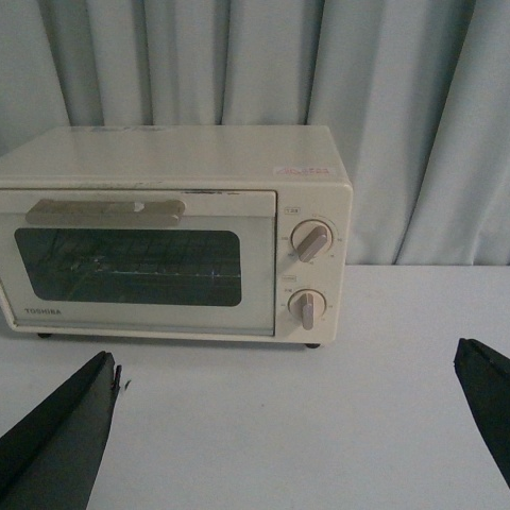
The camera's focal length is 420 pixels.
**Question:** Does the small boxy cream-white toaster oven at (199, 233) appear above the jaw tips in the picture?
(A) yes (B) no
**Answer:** A

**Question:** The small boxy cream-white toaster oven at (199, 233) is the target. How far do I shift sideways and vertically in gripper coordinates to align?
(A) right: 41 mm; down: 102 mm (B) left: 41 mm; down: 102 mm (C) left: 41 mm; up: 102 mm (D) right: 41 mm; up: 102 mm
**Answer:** B

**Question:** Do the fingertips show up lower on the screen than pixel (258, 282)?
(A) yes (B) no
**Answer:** A

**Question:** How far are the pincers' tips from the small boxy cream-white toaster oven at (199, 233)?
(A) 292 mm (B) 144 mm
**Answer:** A

